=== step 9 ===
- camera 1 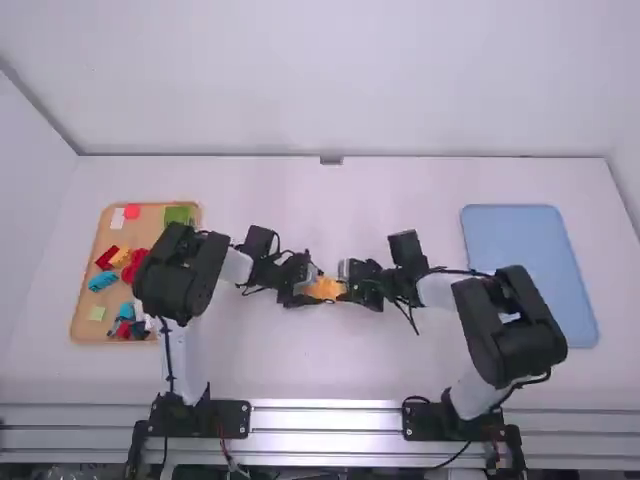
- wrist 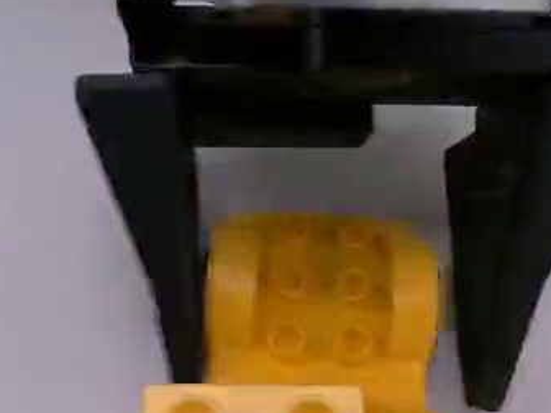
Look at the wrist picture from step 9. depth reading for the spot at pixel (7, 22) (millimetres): 256
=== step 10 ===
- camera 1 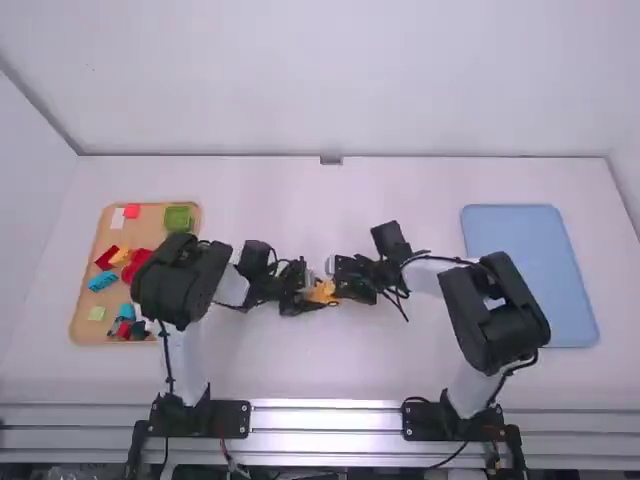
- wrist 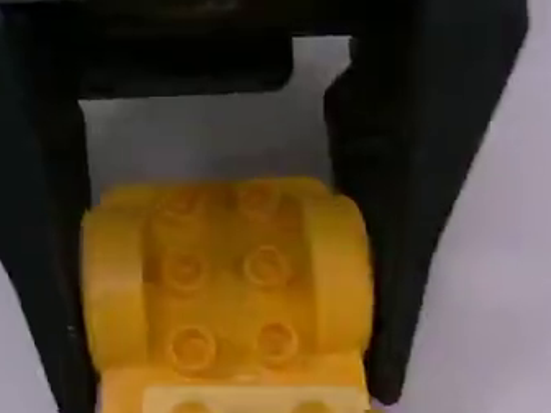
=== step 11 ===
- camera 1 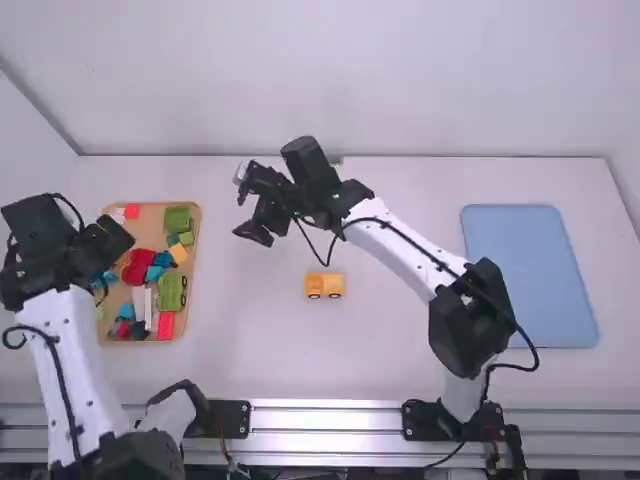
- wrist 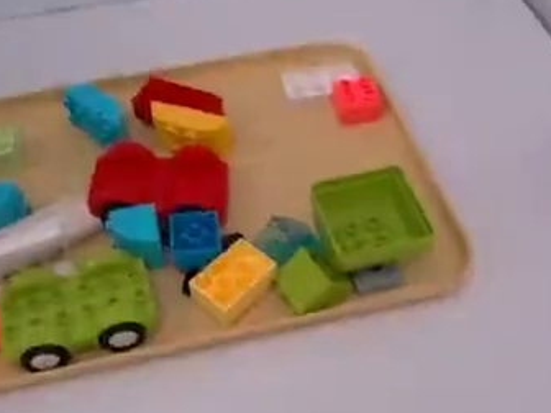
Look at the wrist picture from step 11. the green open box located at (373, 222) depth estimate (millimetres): 432
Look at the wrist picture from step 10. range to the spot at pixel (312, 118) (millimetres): 182
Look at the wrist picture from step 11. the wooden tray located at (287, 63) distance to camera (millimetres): 578
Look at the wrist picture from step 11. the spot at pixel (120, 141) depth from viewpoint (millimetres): 504
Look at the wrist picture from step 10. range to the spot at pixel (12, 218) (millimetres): 106
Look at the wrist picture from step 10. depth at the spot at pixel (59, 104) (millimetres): 117
